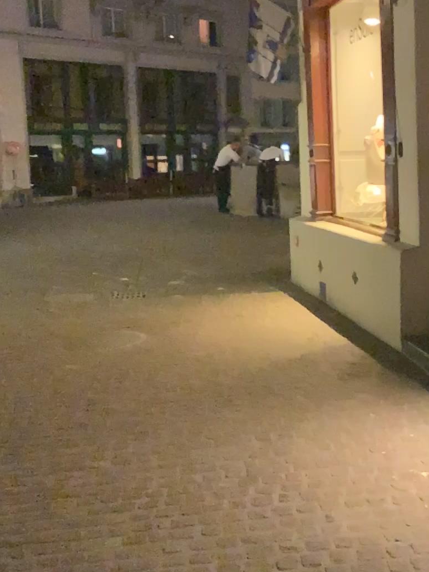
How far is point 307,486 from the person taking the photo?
381 centimetres

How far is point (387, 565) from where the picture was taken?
10.0ft

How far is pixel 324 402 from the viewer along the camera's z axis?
16.3ft

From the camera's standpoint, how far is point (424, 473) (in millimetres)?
3820

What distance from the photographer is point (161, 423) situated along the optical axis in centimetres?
486

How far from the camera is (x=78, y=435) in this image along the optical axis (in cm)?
478
